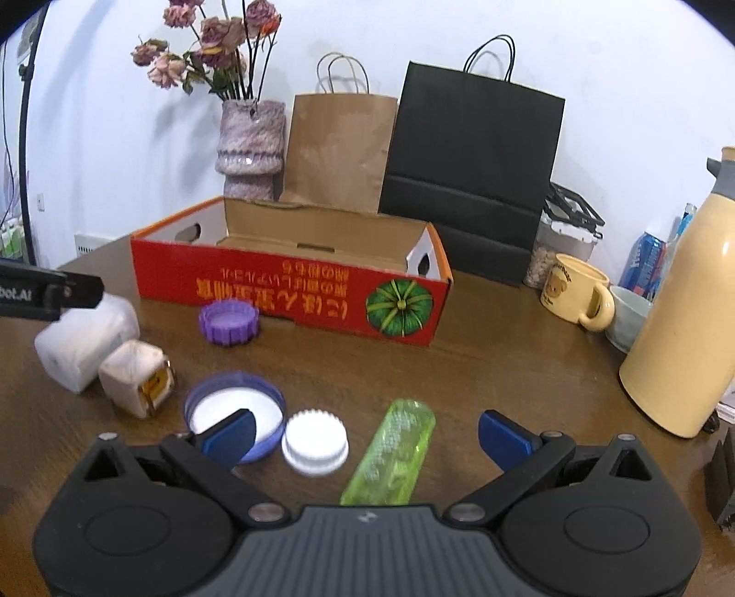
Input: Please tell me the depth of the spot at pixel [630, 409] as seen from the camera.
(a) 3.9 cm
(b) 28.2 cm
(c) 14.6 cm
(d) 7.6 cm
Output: b
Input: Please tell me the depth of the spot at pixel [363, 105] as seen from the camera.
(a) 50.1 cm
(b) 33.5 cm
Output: a
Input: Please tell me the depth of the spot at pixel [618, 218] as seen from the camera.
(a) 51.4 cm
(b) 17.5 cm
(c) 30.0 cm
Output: a
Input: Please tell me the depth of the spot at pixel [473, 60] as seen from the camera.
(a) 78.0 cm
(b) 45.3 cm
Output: b
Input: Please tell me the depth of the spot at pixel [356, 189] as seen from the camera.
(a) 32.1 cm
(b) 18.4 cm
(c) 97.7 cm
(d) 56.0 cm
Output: d
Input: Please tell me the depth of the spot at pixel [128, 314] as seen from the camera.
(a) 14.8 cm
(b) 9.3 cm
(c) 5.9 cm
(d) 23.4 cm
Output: d
